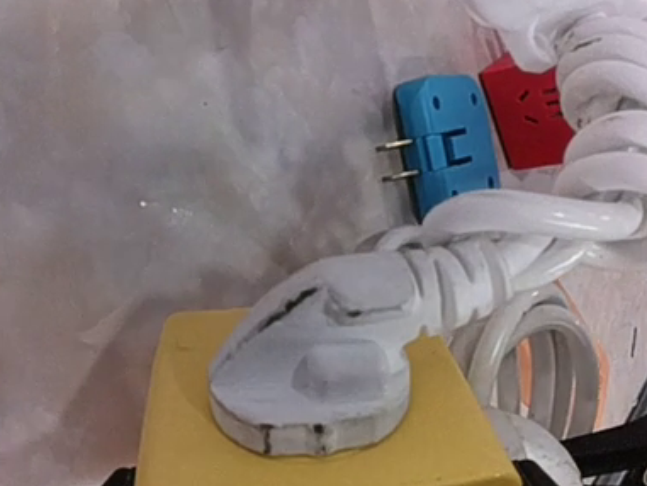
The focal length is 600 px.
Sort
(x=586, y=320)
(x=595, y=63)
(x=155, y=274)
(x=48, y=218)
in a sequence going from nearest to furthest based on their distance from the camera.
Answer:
(x=595, y=63) → (x=48, y=218) → (x=155, y=274) → (x=586, y=320)

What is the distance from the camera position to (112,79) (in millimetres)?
154

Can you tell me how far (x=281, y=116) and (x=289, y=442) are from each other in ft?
0.441

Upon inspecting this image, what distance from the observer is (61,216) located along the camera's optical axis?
0.466 ft

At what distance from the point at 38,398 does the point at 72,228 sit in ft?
0.144

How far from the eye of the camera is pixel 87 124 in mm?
148

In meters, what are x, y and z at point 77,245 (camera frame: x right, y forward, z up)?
(-0.063, 0.145, -0.001)

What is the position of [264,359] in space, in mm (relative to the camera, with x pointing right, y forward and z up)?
(-9, 95, -19)

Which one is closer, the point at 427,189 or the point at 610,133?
the point at 610,133

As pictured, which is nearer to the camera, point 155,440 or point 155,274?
point 155,440

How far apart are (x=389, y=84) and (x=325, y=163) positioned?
5.7 centimetres

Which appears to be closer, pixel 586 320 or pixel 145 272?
pixel 145 272

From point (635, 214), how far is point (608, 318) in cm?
39.8

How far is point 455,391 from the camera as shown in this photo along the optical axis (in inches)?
3.97

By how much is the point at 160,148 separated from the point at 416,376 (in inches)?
3.93

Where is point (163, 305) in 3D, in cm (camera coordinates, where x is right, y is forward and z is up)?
(-4.4, 16.3, -1.8)

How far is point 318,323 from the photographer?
0.315ft

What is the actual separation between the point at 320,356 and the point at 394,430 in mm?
17

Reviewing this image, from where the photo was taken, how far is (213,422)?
9.5cm

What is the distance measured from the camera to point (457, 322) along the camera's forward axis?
0.328 feet

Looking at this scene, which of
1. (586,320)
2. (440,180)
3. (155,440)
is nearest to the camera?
(155,440)

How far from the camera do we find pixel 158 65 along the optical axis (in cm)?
16.5

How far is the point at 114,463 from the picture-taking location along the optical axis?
0.485ft
